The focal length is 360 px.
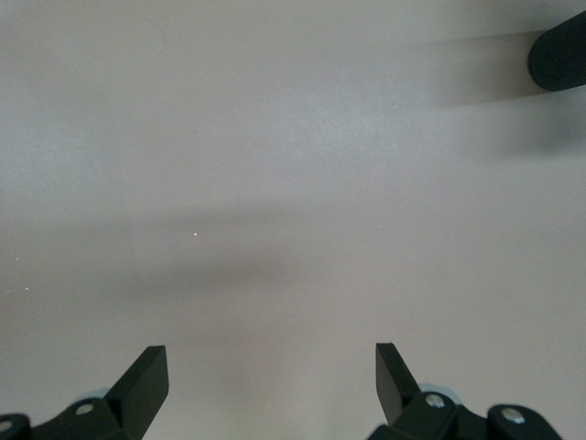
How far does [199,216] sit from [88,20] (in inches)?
13.69

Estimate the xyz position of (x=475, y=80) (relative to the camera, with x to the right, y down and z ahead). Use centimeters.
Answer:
(29.0, -22.7, 56.5)

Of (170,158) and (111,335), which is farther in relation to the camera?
(111,335)

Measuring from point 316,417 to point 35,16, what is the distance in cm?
82.3

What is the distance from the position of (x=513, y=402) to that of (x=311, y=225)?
50.7 centimetres

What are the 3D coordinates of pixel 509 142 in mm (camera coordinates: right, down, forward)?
(354, -130, 581)

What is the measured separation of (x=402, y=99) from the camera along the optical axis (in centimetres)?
56.9

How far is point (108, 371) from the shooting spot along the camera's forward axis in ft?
2.10

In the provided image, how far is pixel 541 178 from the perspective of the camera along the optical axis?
1.936ft

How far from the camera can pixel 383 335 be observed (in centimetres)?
63.3

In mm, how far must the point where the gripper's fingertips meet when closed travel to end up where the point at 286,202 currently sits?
440

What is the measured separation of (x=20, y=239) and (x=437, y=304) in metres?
0.73

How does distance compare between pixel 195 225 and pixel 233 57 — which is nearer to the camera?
pixel 233 57

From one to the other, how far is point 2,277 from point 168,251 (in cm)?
29.7

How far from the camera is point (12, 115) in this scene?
0.57m

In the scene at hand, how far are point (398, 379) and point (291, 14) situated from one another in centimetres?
57.1

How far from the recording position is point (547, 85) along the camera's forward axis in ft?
1.80

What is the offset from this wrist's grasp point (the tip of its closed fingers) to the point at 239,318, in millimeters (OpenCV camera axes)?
(-88, 112, 463)

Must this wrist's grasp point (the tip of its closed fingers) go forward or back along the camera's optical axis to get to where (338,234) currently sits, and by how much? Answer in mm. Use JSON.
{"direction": "forward", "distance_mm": 440}

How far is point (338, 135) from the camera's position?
0.58 metres

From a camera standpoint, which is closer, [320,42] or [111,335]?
[320,42]

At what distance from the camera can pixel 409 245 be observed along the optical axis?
0.61 meters

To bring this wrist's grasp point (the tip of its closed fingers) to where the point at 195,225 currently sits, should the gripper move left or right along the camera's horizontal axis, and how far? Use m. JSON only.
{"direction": "left", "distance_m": 0.158}

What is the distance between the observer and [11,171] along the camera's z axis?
0.58m

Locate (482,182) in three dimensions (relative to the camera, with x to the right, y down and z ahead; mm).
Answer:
(315, -65, 591)
